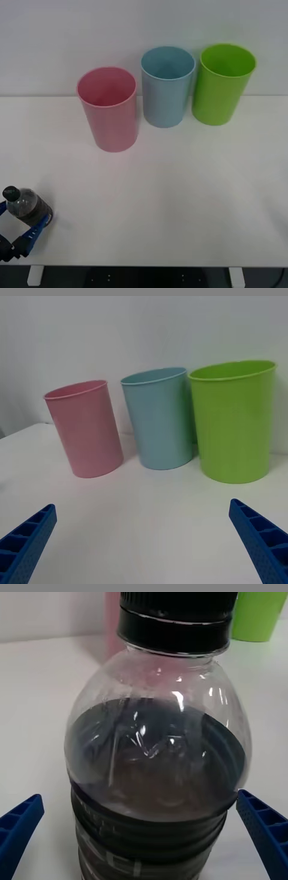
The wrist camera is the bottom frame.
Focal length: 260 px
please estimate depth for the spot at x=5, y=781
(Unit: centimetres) Roughly 22.8 centimetres.
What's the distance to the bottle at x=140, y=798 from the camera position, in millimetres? Roughly 77 millimetres.
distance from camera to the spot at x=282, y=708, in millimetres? Roughly 366 millimetres.
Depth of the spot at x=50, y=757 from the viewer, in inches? Roughly 10.0 inches.
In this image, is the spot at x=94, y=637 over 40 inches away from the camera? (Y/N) N.
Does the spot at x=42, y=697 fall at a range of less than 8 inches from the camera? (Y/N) N.
